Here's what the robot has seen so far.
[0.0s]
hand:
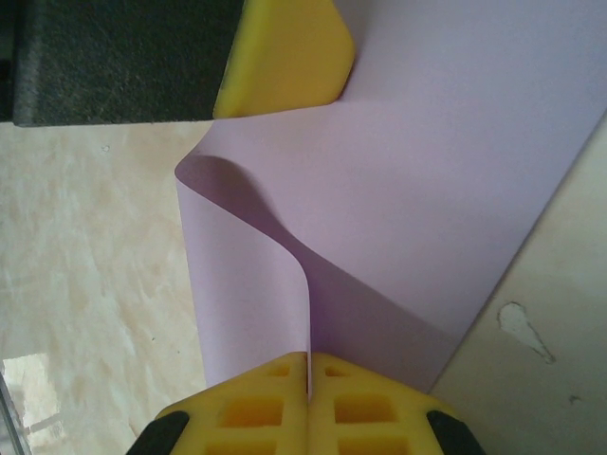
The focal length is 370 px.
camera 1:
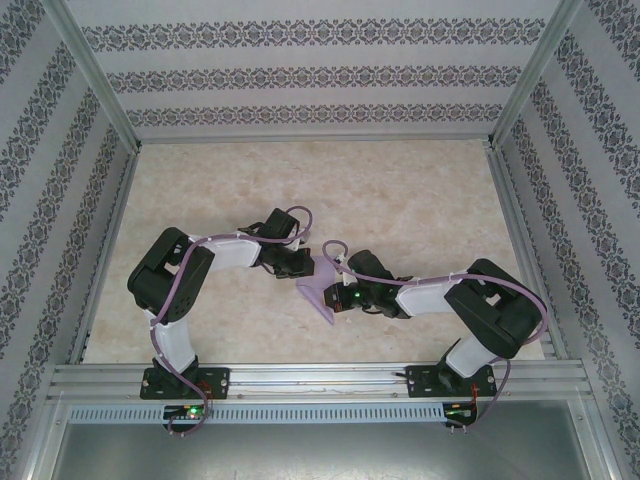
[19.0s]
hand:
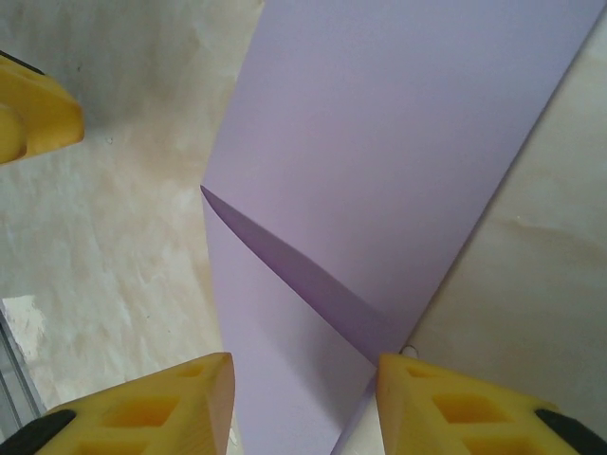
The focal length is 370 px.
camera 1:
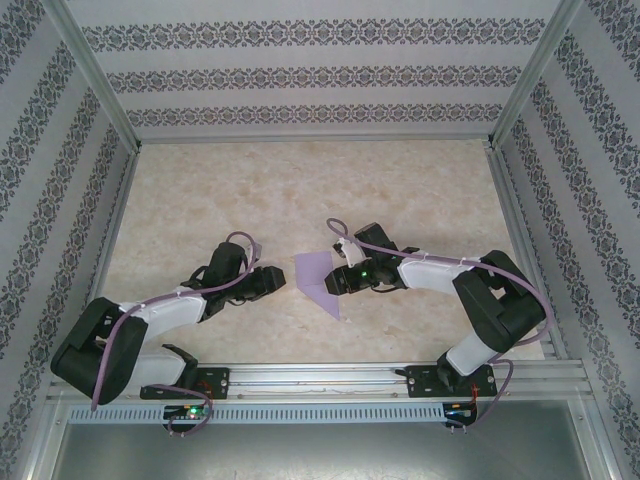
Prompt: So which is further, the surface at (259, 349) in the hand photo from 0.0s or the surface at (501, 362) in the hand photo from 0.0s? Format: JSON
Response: {"value": "surface at (259, 349) in the hand photo from 0.0s"}

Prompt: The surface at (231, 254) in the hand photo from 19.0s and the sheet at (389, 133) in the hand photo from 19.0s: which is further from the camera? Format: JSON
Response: {"value": "surface at (231, 254) in the hand photo from 19.0s"}

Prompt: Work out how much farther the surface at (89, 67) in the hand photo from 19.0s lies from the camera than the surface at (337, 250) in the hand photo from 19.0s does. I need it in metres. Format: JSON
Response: {"value_m": 0.091}

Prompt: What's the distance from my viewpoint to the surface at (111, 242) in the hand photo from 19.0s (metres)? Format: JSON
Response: {"value_m": 0.192}

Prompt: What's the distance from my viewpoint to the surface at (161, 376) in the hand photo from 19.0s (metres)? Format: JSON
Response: {"value_m": 0.077}

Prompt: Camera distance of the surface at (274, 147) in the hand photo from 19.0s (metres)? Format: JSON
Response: {"value_m": 0.131}

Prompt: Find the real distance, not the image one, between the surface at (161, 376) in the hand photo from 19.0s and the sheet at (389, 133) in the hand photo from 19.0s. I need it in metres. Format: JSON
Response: {"value_m": 0.085}

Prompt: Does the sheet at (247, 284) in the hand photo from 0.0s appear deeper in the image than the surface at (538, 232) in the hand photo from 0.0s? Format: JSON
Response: {"value": true}

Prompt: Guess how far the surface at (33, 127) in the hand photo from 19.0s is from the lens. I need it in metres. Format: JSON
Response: {"value_m": 0.150}

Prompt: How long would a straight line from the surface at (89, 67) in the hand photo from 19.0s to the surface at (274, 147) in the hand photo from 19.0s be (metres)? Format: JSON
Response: {"value_m": 0.147}

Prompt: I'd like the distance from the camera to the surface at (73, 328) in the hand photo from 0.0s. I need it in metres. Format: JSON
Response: {"value_m": 0.186}

